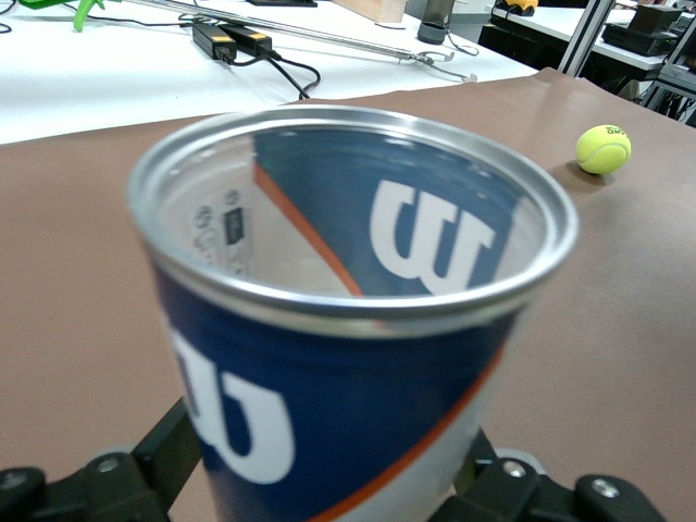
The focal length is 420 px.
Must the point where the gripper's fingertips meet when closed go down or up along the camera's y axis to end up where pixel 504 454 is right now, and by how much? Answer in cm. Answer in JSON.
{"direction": "down", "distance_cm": 5.3}

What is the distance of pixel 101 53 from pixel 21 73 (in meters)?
0.134

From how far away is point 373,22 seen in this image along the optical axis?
44.76 inches

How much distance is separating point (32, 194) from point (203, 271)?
16.00 inches

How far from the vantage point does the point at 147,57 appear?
0.688 m

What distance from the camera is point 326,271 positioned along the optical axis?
15.2 cm

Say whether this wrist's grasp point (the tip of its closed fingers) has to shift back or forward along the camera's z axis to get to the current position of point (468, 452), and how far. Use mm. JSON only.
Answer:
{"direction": "back", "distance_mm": 45}

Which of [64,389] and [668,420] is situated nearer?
[64,389]

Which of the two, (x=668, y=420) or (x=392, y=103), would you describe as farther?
(x=392, y=103)

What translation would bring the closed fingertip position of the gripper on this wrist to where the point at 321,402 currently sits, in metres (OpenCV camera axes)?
(0.005, -0.036, -0.084)

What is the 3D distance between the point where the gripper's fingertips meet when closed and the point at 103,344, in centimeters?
19.3

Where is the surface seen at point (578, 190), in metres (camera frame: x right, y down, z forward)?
(0.300, -0.099, 0.555)

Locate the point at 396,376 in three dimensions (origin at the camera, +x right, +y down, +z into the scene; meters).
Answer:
(0.008, 0.021, 0.079)

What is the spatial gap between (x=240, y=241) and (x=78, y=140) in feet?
1.419

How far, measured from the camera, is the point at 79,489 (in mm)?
99

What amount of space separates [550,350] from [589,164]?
363 mm

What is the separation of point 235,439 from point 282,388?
24 mm

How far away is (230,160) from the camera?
0.394 feet

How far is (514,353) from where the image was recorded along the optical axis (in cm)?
33.0

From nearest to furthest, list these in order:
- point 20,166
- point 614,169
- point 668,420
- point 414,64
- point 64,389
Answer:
point 64,389 → point 668,420 → point 20,166 → point 614,169 → point 414,64

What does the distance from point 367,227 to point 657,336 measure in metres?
0.357

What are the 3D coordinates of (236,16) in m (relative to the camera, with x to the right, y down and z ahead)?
(-0.223, -0.482, 0.809)

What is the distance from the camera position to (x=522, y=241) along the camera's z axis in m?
0.113

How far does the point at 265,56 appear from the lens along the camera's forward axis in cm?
74.2

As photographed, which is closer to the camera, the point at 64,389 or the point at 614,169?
the point at 64,389

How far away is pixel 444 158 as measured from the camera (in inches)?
5.12

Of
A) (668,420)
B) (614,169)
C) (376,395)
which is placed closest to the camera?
(376,395)
